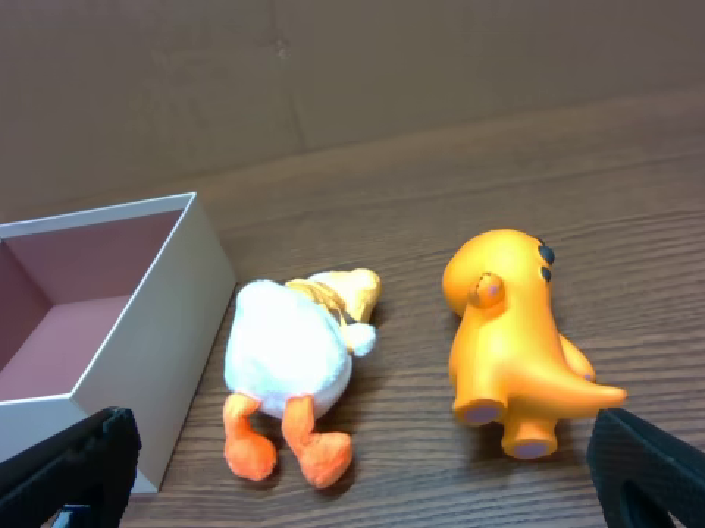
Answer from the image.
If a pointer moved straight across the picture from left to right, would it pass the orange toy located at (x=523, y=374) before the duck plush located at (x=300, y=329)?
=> no
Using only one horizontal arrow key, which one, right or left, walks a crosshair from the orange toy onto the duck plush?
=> left
